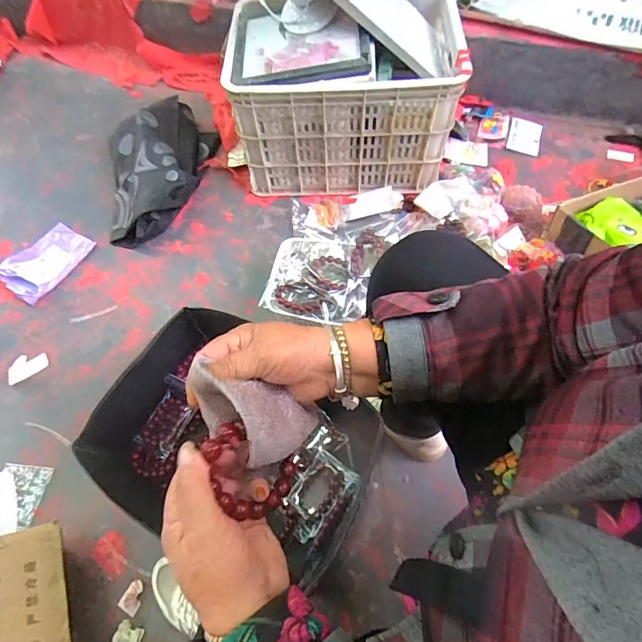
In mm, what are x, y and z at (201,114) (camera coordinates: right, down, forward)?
(-359, -619, 1232)

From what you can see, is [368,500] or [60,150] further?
[60,150]

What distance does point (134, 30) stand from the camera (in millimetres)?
1398

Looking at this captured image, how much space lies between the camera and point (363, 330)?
1.092 ft

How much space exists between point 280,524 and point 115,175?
1.002 metres

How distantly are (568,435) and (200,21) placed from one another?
1568 mm

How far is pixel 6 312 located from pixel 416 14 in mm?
1202

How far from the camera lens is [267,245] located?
1031 mm

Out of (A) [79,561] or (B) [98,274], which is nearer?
(A) [79,561]

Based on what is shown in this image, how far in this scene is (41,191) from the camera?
118.3 cm

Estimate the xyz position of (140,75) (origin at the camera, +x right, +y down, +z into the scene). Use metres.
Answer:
(-0.656, -0.891, 1.490)

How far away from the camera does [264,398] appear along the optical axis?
0.320 meters

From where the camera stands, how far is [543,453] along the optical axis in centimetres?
25.4

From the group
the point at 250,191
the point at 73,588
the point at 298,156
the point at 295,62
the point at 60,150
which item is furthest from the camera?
the point at 60,150

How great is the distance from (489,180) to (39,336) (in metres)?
1.124

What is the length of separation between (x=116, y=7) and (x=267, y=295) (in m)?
1.244

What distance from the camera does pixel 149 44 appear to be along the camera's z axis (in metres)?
1.374

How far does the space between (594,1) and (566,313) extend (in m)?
1.306

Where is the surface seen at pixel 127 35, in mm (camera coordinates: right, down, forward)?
(-676, -993, 1429)

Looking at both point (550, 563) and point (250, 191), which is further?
point (250, 191)

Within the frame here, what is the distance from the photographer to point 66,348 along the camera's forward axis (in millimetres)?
915

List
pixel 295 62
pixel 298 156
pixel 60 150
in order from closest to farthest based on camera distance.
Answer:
pixel 295 62
pixel 298 156
pixel 60 150

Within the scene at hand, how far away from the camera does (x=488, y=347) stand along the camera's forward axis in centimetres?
32.2
